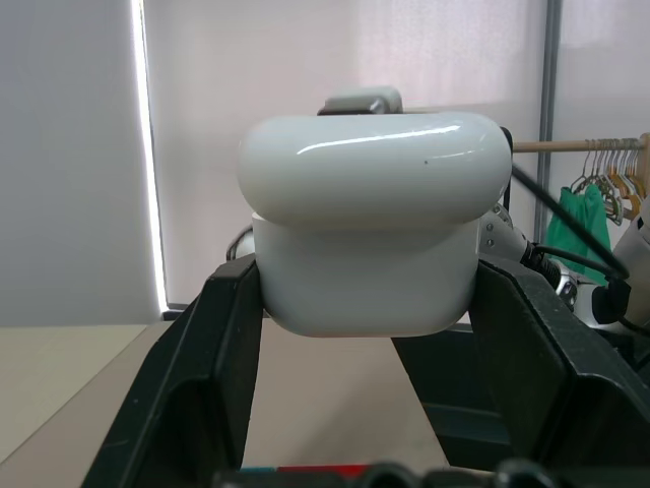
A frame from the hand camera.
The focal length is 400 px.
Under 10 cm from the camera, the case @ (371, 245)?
Yes.

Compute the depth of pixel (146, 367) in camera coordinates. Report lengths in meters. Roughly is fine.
0.06 m.

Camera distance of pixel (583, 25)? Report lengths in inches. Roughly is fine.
39 in.

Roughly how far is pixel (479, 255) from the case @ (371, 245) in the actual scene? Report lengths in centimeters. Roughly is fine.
3 cm.

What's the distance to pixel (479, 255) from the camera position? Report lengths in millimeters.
99 mm.

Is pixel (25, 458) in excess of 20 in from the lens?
No.

